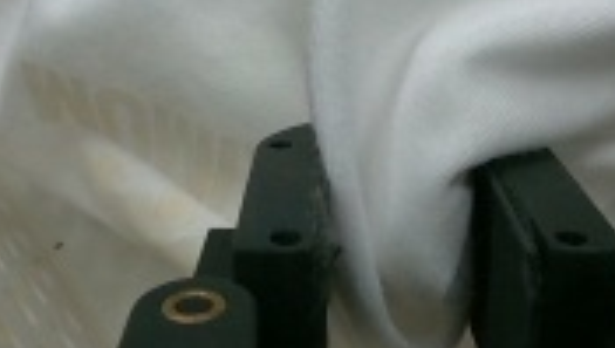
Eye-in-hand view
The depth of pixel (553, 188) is 3.1 in.
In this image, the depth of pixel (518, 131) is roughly 3.3 in.
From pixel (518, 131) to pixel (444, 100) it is 0.4 in.
